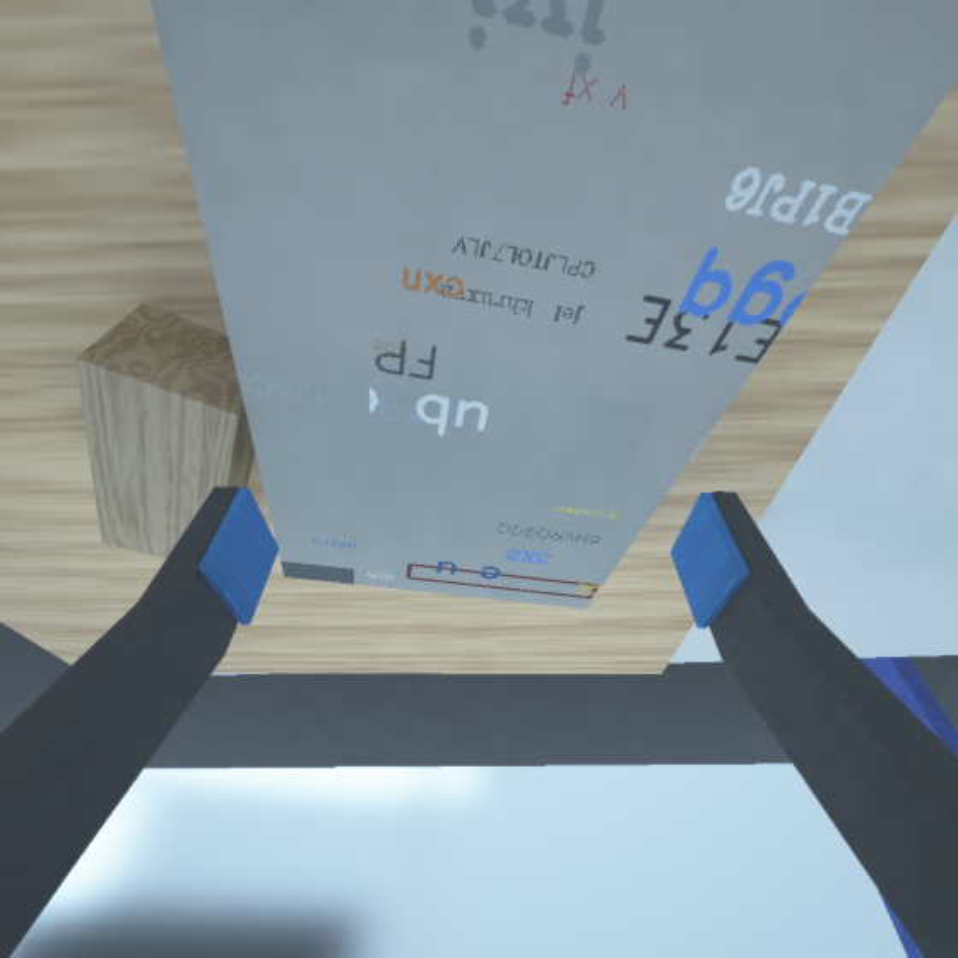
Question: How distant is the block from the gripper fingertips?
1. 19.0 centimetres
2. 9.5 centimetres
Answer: 2

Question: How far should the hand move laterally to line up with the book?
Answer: Right by 1.0 centimetres.

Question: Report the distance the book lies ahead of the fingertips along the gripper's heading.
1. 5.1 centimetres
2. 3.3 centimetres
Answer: 2

